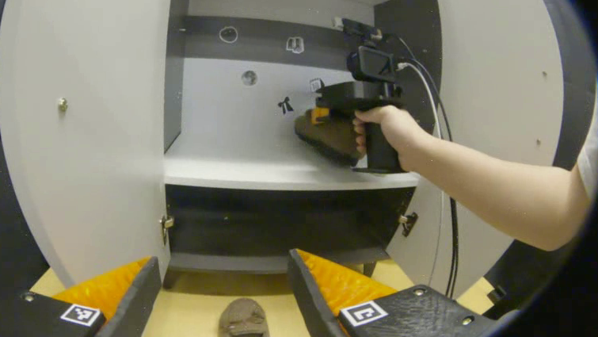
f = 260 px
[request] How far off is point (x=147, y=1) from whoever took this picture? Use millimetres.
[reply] 172mm
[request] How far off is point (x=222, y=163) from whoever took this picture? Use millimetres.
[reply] 424mm
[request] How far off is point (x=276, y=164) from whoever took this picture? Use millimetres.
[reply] 458mm
